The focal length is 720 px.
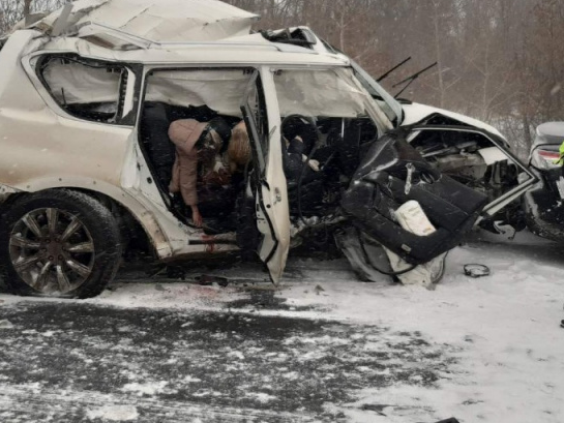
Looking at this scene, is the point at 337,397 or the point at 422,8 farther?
the point at 422,8

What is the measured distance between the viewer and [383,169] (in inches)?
202

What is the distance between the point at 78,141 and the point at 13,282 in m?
1.06

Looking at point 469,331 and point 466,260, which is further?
point 466,260

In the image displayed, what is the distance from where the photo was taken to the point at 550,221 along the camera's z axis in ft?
19.7

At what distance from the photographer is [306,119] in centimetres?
577

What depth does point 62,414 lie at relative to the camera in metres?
3.30

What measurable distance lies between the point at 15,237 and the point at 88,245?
0.51 meters

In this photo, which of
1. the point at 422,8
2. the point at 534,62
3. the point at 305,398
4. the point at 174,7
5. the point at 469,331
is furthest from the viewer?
the point at 422,8

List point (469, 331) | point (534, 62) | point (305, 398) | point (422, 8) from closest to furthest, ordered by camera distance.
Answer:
point (305, 398), point (469, 331), point (534, 62), point (422, 8)

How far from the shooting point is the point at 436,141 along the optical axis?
595 cm

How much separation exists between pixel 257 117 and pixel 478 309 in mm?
1979

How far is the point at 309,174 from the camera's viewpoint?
18.3 ft

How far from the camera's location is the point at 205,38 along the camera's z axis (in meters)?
5.36

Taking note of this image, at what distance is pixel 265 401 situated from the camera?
349cm

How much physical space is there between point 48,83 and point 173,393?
2.50 metres

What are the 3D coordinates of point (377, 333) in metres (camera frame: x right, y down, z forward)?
(0.57, 0.73, 4.43)

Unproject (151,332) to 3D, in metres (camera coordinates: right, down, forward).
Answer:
(-0.79, 0.73, 4.38)

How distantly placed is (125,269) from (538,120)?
1920cm

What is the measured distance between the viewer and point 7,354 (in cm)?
398

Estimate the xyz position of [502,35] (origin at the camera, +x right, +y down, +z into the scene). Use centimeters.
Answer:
(891, -712, 2877)

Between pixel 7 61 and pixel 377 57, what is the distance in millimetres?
16681

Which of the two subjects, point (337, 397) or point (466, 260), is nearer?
point (337, 397)
